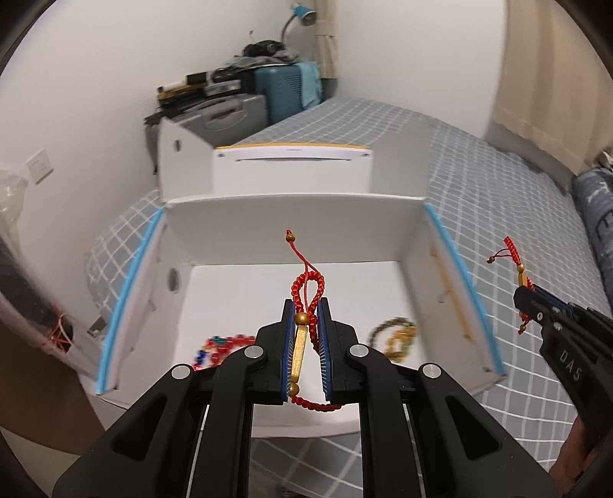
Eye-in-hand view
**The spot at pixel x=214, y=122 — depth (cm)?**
67

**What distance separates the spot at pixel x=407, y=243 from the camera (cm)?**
32

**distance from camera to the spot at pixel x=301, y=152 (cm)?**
46

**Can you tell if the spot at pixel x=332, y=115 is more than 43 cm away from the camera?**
yes

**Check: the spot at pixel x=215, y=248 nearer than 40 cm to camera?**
yes

